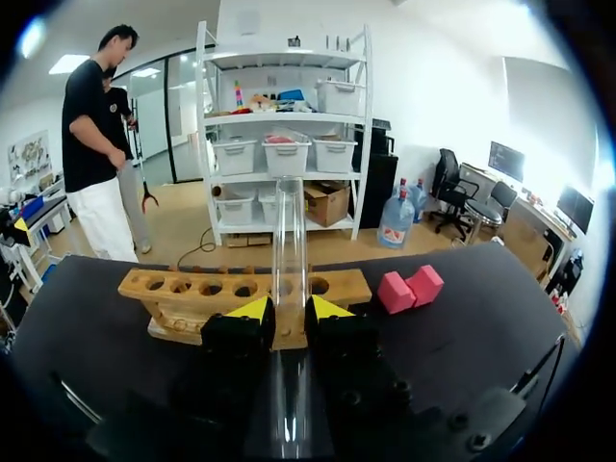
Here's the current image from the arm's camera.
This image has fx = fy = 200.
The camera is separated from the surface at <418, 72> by 1.31 metres.
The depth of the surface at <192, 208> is 2.19 metres.
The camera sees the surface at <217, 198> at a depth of 1.42 metres.
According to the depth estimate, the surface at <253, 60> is 1.12 metres from the camera.
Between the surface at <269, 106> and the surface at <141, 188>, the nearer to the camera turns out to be the surface at <269, 106>.
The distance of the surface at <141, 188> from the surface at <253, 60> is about 3.12 metres.
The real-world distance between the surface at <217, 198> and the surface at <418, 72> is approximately 2.23 metres.
